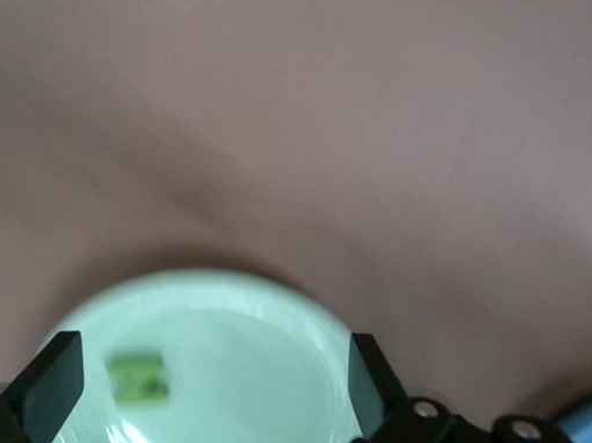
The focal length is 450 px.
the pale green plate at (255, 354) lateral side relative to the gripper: right
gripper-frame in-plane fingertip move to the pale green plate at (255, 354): right 2 cm and down 4 cm
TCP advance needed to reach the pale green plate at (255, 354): 9 cm
